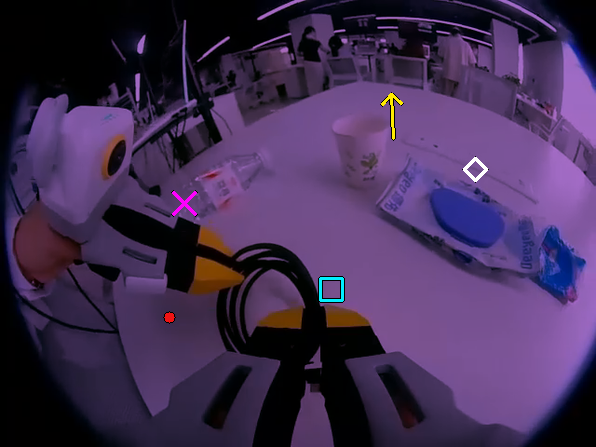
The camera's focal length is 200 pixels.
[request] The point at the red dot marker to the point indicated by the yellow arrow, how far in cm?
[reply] I get 86 centimeters.
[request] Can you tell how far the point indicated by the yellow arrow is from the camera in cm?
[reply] 58 centimeters.
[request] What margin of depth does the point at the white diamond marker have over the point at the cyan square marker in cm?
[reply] 7 centimeters behind.
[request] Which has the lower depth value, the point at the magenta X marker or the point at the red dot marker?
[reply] Should be the point at the red dot marker.
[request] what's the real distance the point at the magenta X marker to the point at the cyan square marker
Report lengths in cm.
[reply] About 23 centimeters, straight-line.
